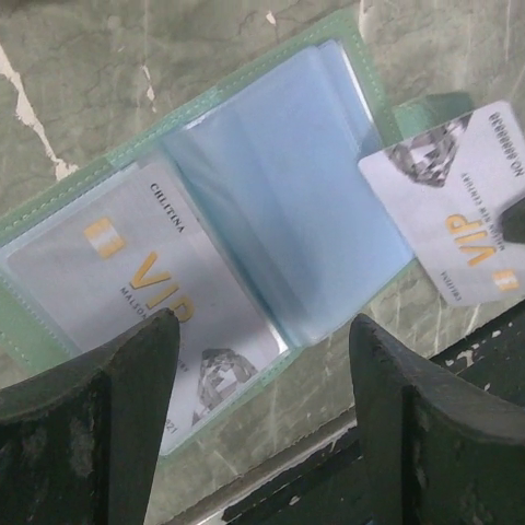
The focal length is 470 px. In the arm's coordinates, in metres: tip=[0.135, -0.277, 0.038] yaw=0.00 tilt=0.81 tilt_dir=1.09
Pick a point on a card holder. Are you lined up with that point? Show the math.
Card holder: pixel (38, 257)
Going straight down, the gripper lands at: (237, 303)
Gap right in the image ≈ -0.062 m
Gap up in the image ≈ 0.021 m
Image right, in the arm's axes = (cos(yaw), sin(yaw)) = (cos(0.00), sin(0.00)) = (1.000, 0.000)
Image up, in the arm's axes = (-sin(yaw), cos(yaw)) = (0.000, 1.000)
Move = gap right * image right + gap up * image up = -0.062 * (1.000, 0.000) + 0.021 * (0.000, 1.000) = (-0.062, 0.021) m
Target = tip + move = (0.135, -0.277) + (-0.062, 0.021) = (0.073, -0.256) m
Distance to move = sqrt((-0.062)^2 + 0.021^2) = 0.065 m
Lined up (within 0.02 m)? 0.065 >= 0.02, so no
